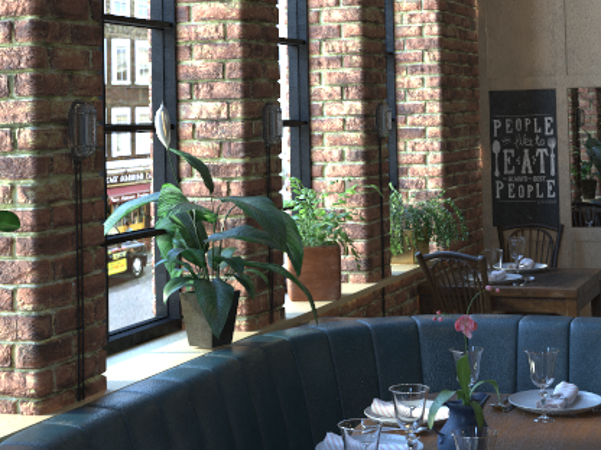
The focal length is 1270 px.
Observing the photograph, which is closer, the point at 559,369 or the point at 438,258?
the point at 559,369

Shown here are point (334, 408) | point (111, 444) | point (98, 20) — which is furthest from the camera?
point (334, 408)

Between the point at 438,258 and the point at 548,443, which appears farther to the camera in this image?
the point at 438,258

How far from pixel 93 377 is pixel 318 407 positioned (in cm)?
99

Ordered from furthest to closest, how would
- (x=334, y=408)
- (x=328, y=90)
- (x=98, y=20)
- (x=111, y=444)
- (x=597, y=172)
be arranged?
(x=597, y=172)
(x=328, y=90)
(x=334, y=408)
(x=98, y=20)
(x=111, y=444)

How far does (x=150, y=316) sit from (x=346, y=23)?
1.72 metres

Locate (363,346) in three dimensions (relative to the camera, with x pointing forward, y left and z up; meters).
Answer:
(4.27, -0.21, -0.40)

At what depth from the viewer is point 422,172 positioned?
650 centimetres

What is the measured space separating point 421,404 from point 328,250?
5.95 feet

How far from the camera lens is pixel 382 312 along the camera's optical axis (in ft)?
18.2

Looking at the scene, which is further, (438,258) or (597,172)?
(597,172)

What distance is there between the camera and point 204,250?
153 inches

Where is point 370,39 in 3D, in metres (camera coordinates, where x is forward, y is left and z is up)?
(5.41, -0.30, 0.79)

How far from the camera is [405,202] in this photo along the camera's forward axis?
21.5 feet

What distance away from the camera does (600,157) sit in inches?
273

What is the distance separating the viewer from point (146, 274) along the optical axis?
165 inches

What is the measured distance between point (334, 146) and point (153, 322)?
1.45m

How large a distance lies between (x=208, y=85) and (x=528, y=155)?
3.28 meters

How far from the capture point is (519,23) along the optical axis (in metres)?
7.04

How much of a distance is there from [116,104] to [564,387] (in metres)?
1.61

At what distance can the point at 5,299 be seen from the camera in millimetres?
3127

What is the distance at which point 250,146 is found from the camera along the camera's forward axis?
13.9ft

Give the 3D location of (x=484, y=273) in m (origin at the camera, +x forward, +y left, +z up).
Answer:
(5.51, -0.79, -0.20)
